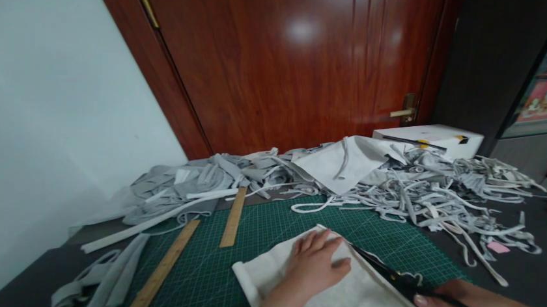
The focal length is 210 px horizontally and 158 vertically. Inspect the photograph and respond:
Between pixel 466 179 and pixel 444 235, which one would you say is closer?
pixel 444 235

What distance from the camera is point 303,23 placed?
0.68m

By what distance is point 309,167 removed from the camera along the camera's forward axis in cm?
52.2

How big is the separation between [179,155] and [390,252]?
31.81 inches

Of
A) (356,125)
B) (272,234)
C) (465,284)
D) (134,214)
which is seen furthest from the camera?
(356,125)

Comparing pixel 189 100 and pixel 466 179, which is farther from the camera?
pixel 189 100

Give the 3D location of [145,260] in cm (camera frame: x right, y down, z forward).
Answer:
(-22.5, 26.5, 43.0)

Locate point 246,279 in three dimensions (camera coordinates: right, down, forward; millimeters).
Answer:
(-40, 272, 332)

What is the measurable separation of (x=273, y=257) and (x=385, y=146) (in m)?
0.44

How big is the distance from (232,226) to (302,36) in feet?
2.55

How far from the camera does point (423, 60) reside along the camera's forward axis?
718 millimetres

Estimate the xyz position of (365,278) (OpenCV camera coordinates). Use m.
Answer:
(0.147, 0.273, 0.291)

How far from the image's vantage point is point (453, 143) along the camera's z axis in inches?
23.62

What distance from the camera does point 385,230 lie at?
38.0 centimetres

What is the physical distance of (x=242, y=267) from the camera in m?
0.36

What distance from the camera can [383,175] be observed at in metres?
0.49

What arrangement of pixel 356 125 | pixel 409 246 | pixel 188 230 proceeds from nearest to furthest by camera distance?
pixel 409 246, pixel 188 230, pixel 356 125

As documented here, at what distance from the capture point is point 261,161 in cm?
66.7

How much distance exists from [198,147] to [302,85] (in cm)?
49.0

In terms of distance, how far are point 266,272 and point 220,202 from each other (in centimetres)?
29.4

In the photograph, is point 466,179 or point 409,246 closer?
point 409,246

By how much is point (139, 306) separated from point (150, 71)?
0.74 meters

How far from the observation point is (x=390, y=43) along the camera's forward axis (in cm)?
70.2
